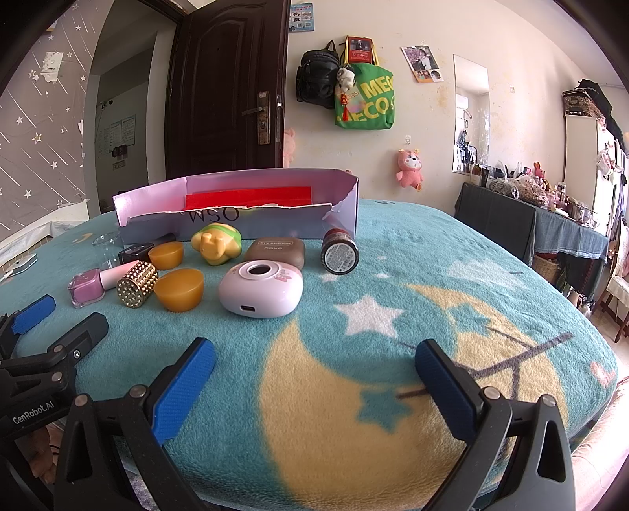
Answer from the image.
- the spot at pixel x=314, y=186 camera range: 44.0 centimetres
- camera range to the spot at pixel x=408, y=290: 16.9 centimetres
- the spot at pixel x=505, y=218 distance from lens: 89.4 centimetres
